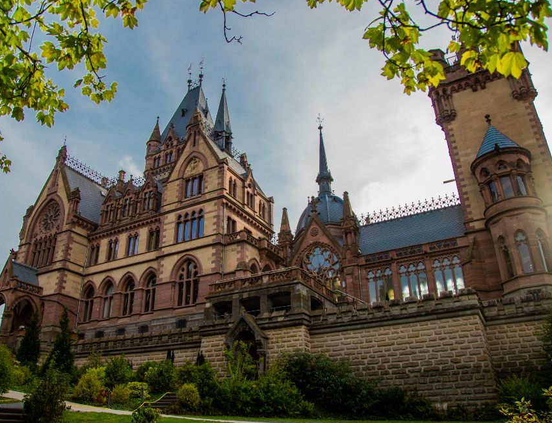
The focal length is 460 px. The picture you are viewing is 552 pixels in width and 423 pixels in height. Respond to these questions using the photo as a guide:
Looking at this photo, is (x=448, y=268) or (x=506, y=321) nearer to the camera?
(x=506, y=321)

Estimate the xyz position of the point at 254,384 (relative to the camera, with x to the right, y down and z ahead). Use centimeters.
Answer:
(-93, 751, 1994)

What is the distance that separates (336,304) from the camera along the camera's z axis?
3040cm

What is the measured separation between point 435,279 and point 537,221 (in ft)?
27.4

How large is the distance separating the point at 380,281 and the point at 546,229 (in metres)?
11.9

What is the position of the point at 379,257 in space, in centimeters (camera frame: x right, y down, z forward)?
(784, 350, 3495)

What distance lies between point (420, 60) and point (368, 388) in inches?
658

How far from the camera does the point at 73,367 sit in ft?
92.5

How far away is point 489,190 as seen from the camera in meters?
28.4

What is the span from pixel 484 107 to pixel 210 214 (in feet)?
70.5

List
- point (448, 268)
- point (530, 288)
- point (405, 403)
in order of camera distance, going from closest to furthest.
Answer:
1. point (405, 403)
2. point (530, 288)
3. point (448, 268)

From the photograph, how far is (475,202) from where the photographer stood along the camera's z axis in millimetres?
29966

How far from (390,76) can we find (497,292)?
79.4 ft

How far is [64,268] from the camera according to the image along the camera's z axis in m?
40.1

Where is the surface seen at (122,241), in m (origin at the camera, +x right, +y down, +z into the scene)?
(-13.77, 2.68, 40.94)

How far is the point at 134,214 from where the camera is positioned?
4179 cm

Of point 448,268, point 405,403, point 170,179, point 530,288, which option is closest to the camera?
point 405,403

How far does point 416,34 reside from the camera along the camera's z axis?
6359 mm

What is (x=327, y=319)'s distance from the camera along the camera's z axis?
23.9 meters

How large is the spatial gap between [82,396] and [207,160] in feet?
70.8

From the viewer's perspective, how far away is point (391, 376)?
69.3 feet

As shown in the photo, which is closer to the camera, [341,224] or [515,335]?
[515,335]

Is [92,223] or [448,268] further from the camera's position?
[92,223]
